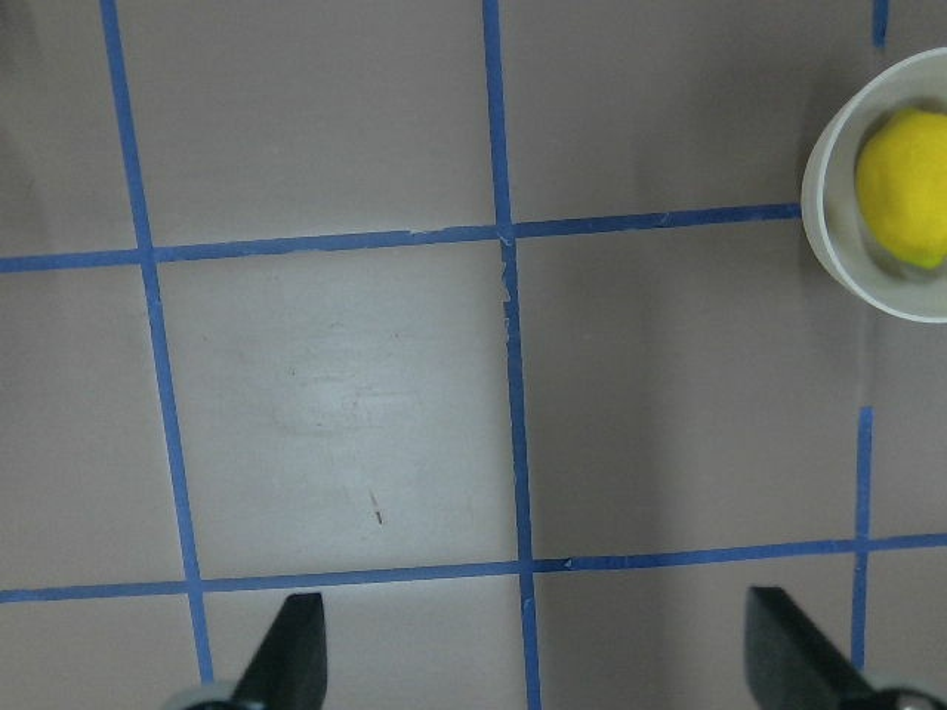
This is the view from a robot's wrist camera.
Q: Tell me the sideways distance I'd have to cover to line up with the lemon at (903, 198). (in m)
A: Right 0.233 meters.
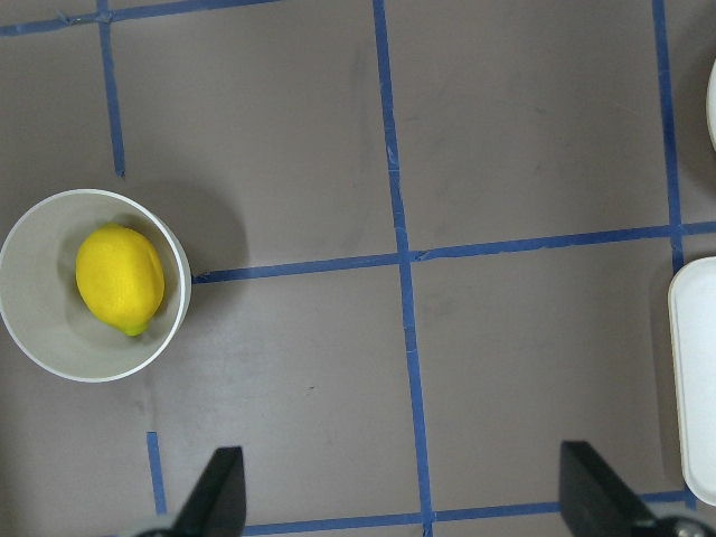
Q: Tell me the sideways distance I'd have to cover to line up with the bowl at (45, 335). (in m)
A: Left 0.276 meters.
